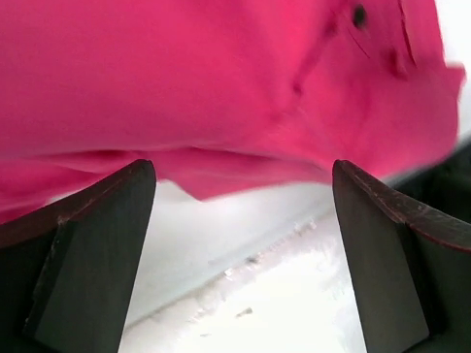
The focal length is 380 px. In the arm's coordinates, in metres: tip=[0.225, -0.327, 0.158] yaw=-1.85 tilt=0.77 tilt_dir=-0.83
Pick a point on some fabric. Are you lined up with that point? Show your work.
Fabric: pixel (151, 54)
Spot straight below the gripper: (157, 101)
Gap right in the image ≈ -0.016 m
Gap up in the image ≈ 0.039 m
Image right, in the arm's axes = (cos(yaw), sin(yaw)) = (cos(-1.85), sin(-1.85)) = (-0.276, -0.961)
Image up, in the arm's axes = (-sin(yaw), cos(yaw)) = (0.961, -0.276)
Move = gap right * image right + gap up * image up = -0.016 * (-0.276, -0.961) + 0.039 * (0.961, -0.276) = (0.042, 0.005) m
New position = tip + move = (0.225, -0.327) + (0.042, 0.005) = (0.267, -0.322) m
Distance to move = sqrt(0.042^2 + 0.005^2) = 0.042 m
Lined up (within 0.02 m)? 0.042 >= 0.02, so no
